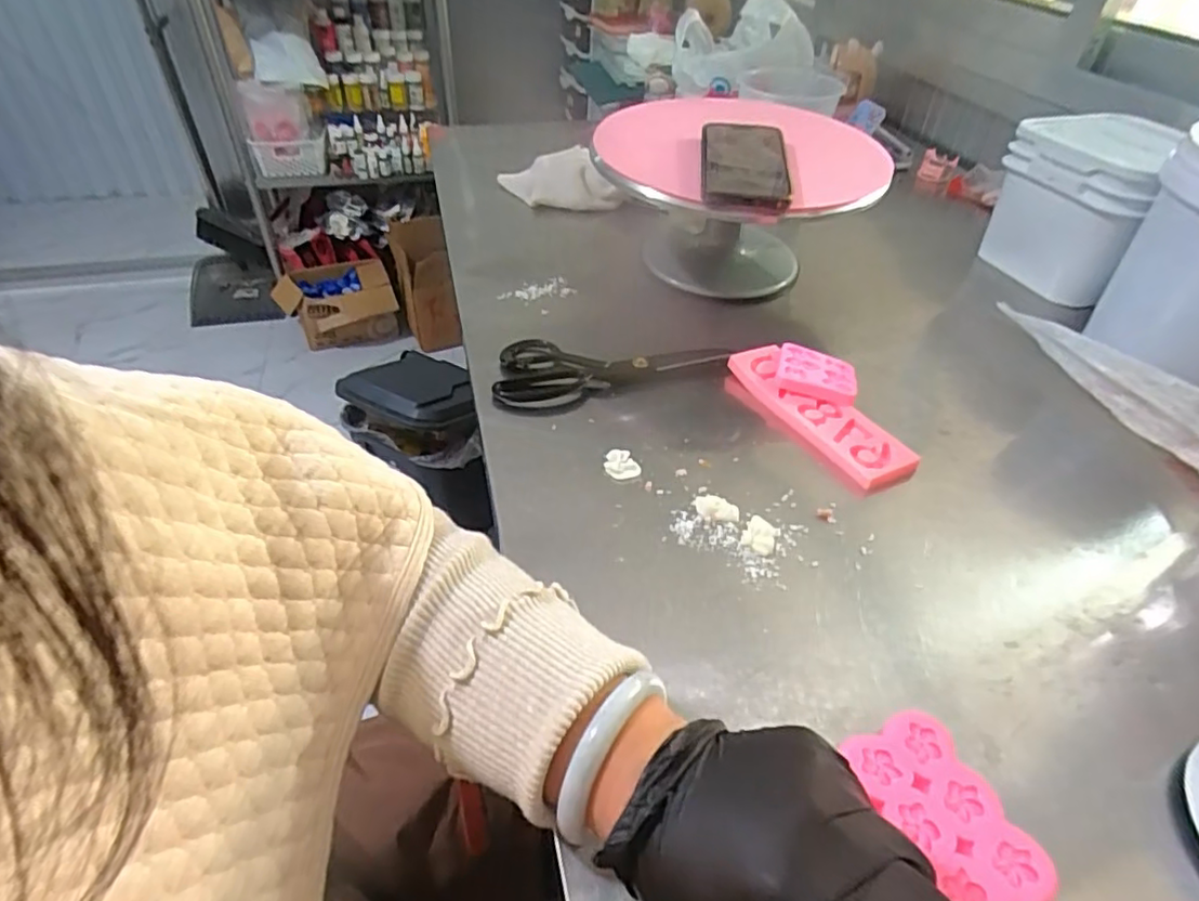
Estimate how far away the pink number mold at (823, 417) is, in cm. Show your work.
Opposite edges: (759, 347), (911, 476)
Physical span parallel to the image plane ≈ 16.4 cm
Apparent span = √((911 − 759)² + (476 − 347)²) = 199 px
Focal length ≈ 670 px
Distance = focal length × physical span ÷ apparent span = 670 × 16.4 ÷ 199 = 55.2 cm
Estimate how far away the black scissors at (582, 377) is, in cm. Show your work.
Opposite edges: (499, 363), (727, 363)
Physical span parallel to the image plane ≈ 20.3 cm
Apparent span = 727 − 499 = 228 px
Distance = focal length × physical span ÷ apparent span = 670 × 20.3 ÷ 228 = 59.7 cm
